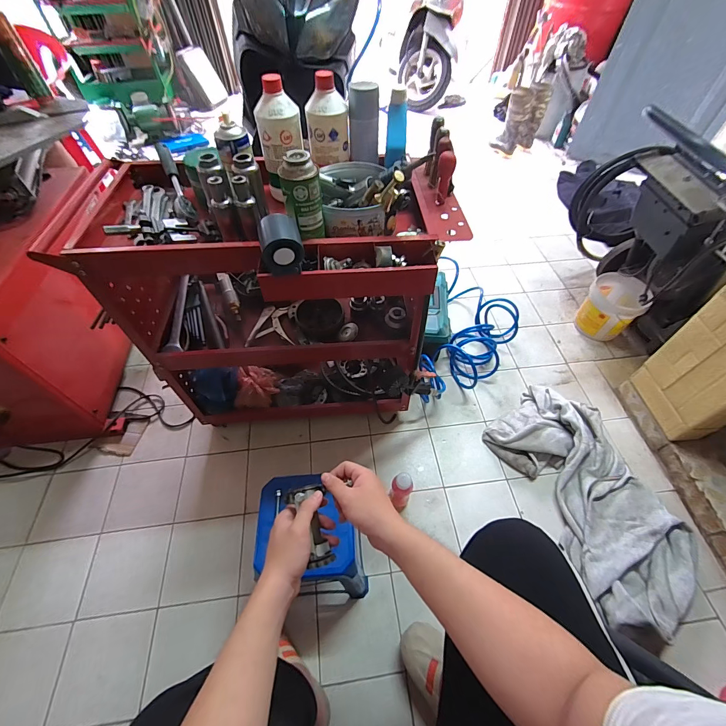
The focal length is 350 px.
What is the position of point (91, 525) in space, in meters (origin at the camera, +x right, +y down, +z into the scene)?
(-0.795, 0.475, 1.018)

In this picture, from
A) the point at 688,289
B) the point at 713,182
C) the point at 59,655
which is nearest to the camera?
the point at 59,655

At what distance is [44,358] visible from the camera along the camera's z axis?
4.054ft

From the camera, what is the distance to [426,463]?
3.710 feet

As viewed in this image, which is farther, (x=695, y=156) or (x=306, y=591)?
(x=695, y=156)

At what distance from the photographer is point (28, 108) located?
41.35 inches

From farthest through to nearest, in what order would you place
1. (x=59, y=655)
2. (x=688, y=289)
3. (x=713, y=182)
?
(x=688, y=289), (x=713, y=182), (x=59, y=655)

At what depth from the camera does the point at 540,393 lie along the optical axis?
122.0 cm

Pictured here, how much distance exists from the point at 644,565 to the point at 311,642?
90.7 centimetres

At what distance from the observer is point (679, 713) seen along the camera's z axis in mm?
225

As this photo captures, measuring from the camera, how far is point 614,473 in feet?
3.512

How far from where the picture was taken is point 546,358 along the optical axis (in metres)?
1.401

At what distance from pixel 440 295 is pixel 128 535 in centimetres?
128.1

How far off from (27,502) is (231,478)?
63.4cm

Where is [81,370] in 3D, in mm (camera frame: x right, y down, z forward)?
(-1032, 29, 1277)

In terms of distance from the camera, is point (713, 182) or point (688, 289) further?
point (688, 289)

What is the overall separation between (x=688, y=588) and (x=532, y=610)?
92.6 centimetres

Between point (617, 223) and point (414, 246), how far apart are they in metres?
1.766

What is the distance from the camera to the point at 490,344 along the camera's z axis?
1280mm

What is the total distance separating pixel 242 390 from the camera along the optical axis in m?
1.098

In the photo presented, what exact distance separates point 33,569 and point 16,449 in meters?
0.428

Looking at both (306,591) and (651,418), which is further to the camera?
(651,418)

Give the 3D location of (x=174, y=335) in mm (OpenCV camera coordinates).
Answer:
(-504, -73, 930)
